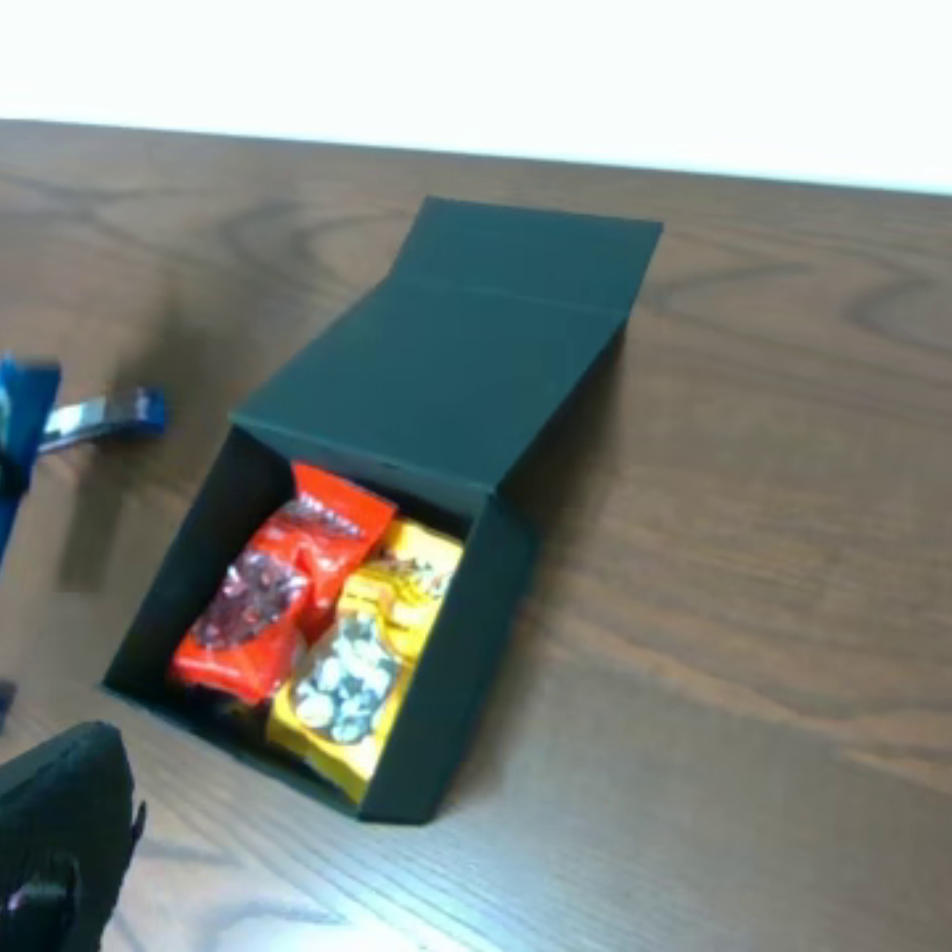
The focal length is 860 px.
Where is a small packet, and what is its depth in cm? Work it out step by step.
Pixel: (265, 617)
Edges: (218, 689), (349, 484)
Size in pixels = √((349 − 218)² + (689 − 484)²) = 243 px
Physical size ≈ 14.1 cm
Distance from the camera = focal length × physical size / size in pixels = 860 × 14.1 / 243 = 49.9 cm
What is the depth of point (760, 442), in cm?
51.8
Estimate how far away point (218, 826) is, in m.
0.532
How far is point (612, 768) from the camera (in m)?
0.471
